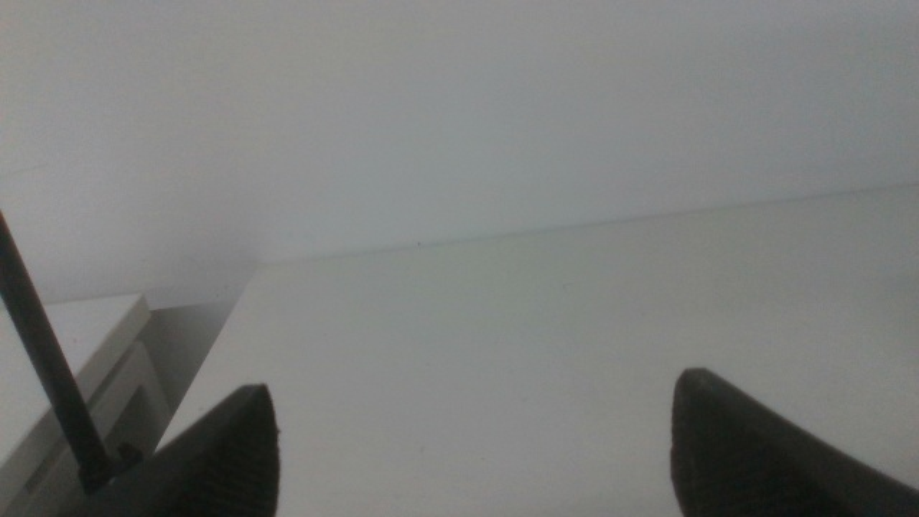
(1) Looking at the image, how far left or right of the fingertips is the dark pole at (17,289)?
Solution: left 28.6cm
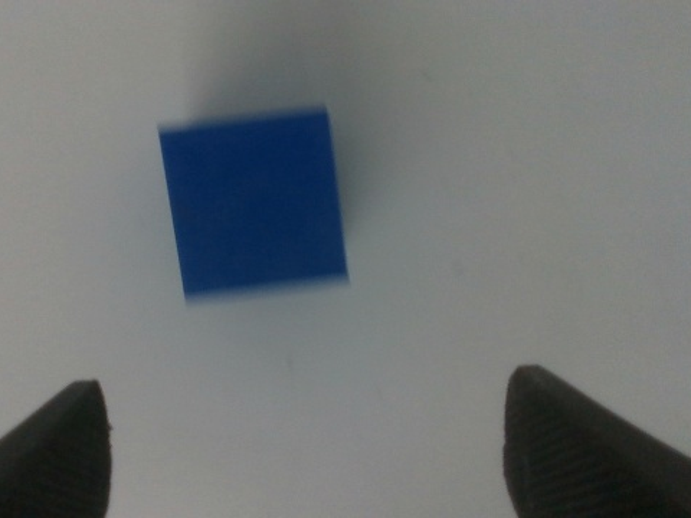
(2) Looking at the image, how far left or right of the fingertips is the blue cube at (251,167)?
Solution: left 1.6cm
